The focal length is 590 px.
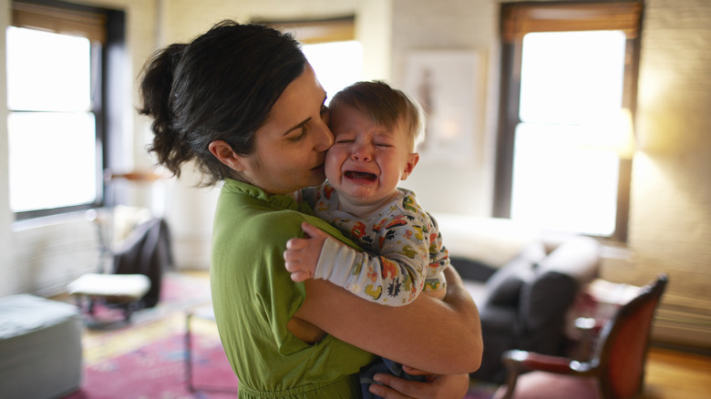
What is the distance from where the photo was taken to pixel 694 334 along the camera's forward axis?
4.43m

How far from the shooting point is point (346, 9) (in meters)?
5.81

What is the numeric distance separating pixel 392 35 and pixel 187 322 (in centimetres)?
326

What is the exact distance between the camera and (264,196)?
1.09m

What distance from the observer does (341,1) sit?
19.1ft

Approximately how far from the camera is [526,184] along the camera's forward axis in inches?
208

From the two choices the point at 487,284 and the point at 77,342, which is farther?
the point at 487,284

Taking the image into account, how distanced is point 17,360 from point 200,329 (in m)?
1.63

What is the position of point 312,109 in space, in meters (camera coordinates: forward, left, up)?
(1.08, 0.08, 0.17)

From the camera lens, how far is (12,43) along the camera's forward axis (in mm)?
5039

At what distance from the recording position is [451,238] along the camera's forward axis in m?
4.70

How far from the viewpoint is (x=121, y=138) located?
20.1 ft

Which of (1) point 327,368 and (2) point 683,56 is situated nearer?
(1) point 327,368

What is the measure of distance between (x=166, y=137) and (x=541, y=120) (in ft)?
14.8

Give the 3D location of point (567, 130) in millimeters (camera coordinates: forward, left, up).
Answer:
(5078, -1832, 595)

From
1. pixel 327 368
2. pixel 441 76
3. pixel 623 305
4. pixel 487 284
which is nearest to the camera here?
pixel 327 368

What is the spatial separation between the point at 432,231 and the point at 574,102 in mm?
4282

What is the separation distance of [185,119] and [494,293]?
3.07m

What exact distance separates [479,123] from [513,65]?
23.2 inches

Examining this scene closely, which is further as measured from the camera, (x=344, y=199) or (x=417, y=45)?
(x=417, y=45)

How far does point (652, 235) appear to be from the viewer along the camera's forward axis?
4.57 meters

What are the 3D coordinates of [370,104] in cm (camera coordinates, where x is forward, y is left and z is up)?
(124, -3, 20)

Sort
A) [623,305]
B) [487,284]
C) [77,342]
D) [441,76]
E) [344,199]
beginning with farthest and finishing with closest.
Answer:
1. [441,76]
2. [487,284]
3. [77,342]
4. [623,305]
5. [344,199]
